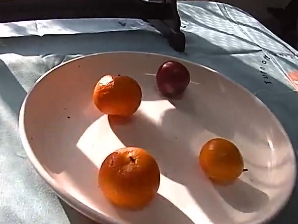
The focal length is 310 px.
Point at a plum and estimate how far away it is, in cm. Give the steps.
Location: (172, 78)
Edge pixels: (163, 96), (180, 62)
Size in the image = √((180 − 163)² + (96 − 62)²) = 38 px
Actual size ≈ 4.3 cm
Depth = focal length × actual size ÷ size in the image = 310 × 4.3 ÷ 38 = 35.1 cm
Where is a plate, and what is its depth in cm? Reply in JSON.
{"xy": [268, 137], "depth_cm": 29.2}
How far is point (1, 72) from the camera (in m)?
0.350
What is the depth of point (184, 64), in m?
0.362
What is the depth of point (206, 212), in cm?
23.3
